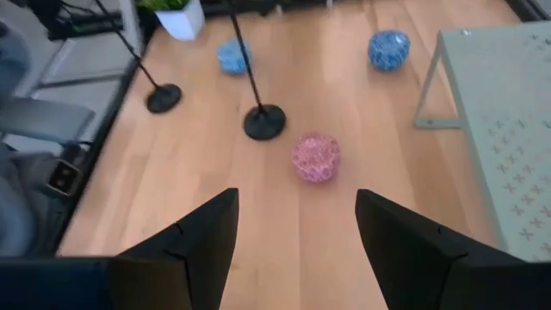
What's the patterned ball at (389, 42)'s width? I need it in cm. 6.0
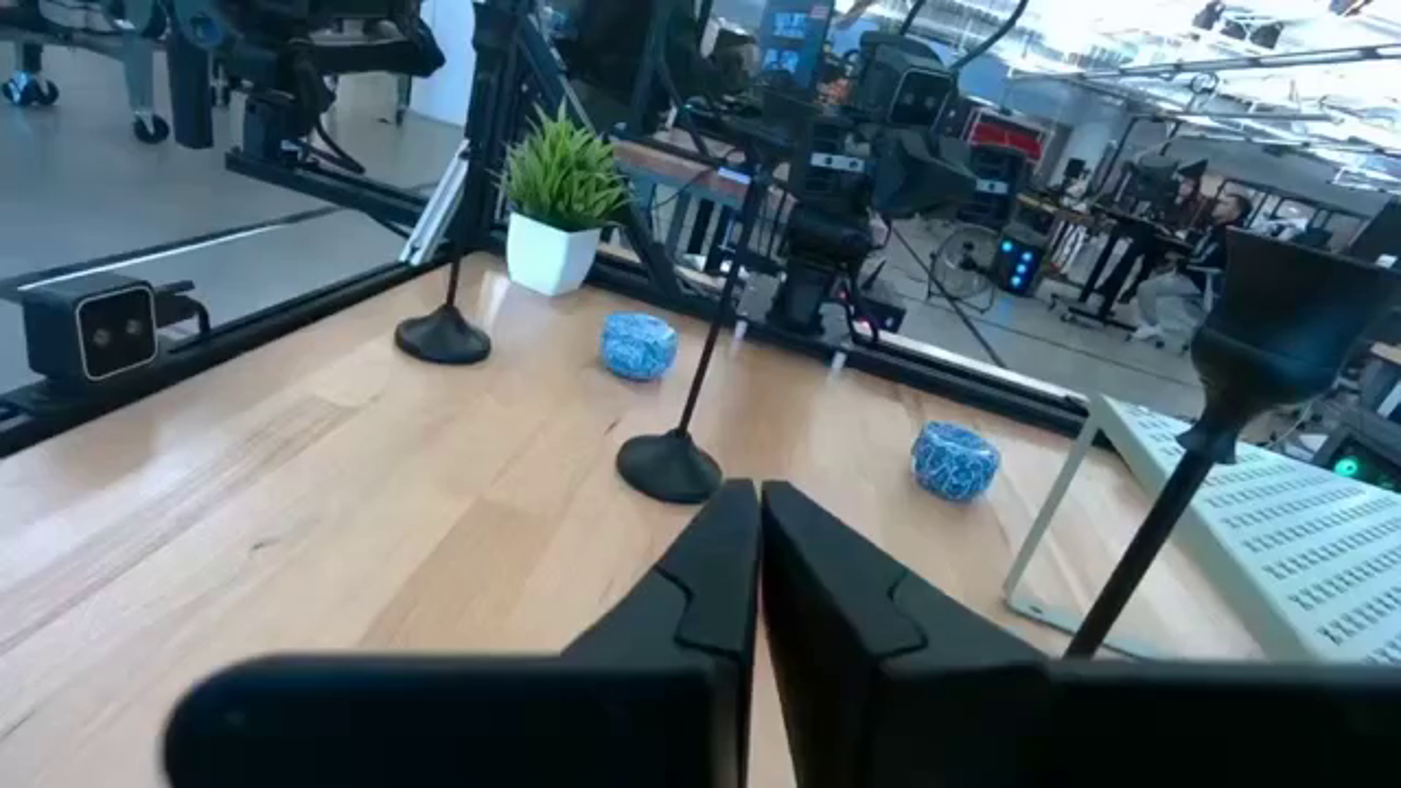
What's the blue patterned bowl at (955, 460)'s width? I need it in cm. 6.1
